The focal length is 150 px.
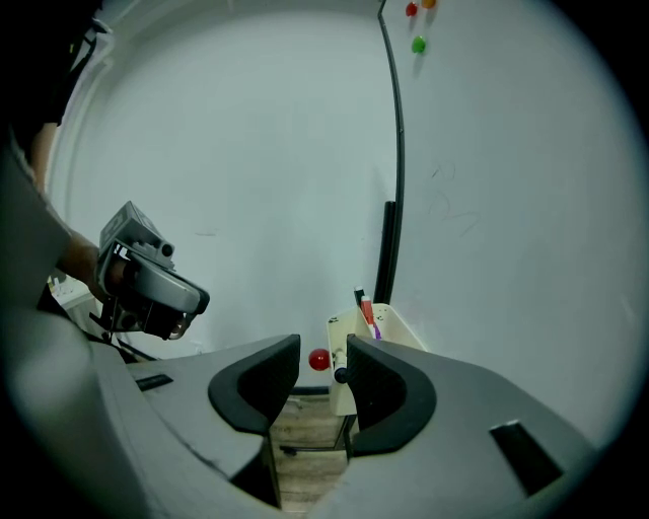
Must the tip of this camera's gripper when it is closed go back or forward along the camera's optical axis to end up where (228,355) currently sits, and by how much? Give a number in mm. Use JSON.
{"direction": "back", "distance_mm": 45}

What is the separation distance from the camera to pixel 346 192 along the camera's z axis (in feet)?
2.047

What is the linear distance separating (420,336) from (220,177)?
85.0 cm

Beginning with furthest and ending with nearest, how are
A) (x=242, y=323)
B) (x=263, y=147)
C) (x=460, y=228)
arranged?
(x=242, y=323)
(x=263, y=147)
(x=460, y=228)

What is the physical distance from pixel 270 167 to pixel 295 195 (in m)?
0.168

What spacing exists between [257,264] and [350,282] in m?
0.433

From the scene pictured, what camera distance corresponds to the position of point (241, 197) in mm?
593

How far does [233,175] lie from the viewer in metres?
0.572

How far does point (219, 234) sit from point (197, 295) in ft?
2.110

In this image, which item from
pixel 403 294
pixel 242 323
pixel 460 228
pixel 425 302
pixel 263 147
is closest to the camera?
pixel 460 228

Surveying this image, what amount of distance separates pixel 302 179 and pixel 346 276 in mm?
464

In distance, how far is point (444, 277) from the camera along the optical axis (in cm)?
12.5

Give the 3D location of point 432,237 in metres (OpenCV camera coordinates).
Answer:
(0.115, -0.022, 0.145)

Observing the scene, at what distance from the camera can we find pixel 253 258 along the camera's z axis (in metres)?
0.647

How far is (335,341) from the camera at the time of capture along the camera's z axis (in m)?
0.212

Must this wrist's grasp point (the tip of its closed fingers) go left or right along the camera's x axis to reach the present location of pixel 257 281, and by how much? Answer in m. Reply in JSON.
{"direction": "left", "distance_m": 0.310}

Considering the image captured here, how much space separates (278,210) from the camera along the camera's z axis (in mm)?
618

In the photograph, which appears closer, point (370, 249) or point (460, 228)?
point (460, 228)

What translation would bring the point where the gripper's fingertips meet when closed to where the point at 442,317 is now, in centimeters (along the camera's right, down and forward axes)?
(12.0, 0.5, 1.5)

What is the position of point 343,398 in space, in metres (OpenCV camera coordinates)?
(0.020, 0.162, 0.139)

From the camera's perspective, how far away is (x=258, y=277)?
66.5cm

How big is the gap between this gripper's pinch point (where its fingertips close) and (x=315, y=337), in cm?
73.3

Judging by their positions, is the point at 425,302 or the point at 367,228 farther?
the point at 367,228

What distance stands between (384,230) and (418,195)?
0.269 ft

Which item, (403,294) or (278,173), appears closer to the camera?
(403,294)

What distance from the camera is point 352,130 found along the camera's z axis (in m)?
0.570

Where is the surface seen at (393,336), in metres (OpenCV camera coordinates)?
(0.098, 0.112, 0.196)
